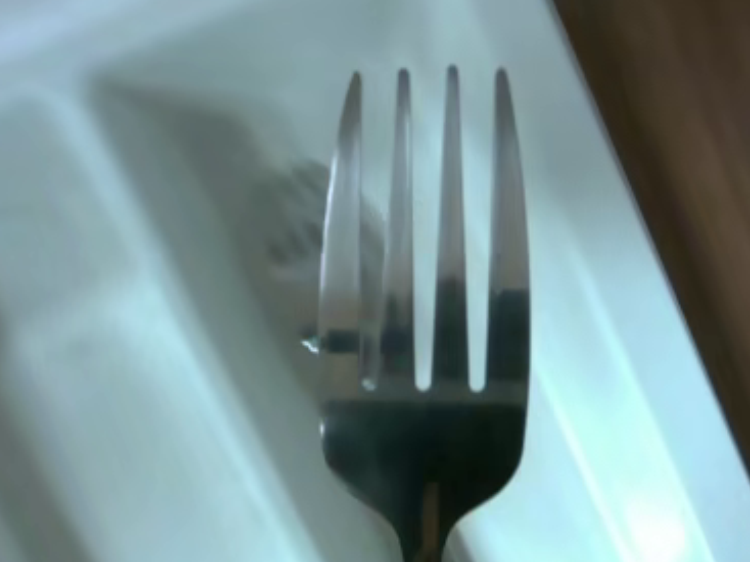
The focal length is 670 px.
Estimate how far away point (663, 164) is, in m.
0.232
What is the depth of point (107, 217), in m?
0.209
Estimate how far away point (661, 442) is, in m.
0.189
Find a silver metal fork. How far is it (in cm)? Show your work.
Location: (419, 444)
Opposite edges: (319, 397), (526, 397)
Apparent size = 526 - 319 = 207 px
Physical size ~ 2.8 cm
Depth = focal length * physical size / apparent size = 670 * 2.8 / 207 = 9.1 cm
